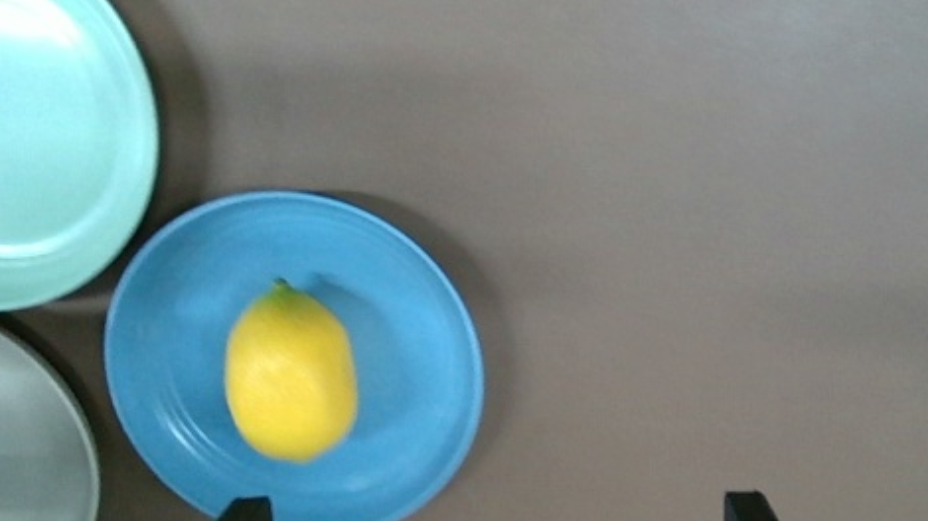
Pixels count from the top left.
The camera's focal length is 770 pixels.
Keeping the gripper fixed, to line up with it the blue plate at column 198, row 273 would have to be pushed in this view to the right.
To reach the horizontal middle of the picture, the lemon at column 291, row 360 must slide right.
The way the lemon at column 291, row 360 must go, vertically in the frame, to land at the blue plate at column 198, row 273 is up.
